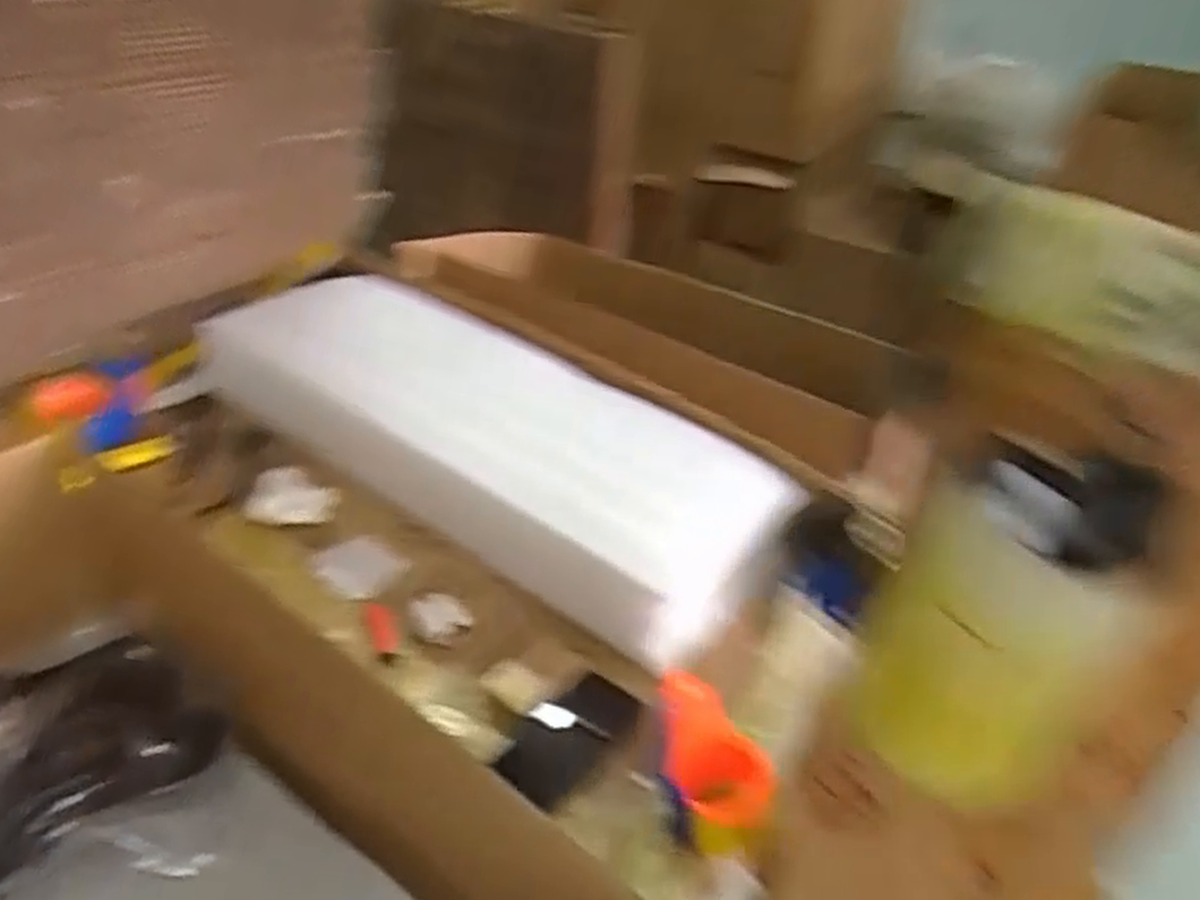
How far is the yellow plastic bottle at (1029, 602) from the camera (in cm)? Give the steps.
Edges: (1099, 452), (925, 793)
Physical span: about 16.3 cm
Span in the image = sqrt((1099 - 925)^2 + (793 - 452)^2) = 383 px
Focal length: about 900 px
Distance from the camera = focal length * physical span / span in the image = 900 * 16.3 / 383 = 38.3 cm
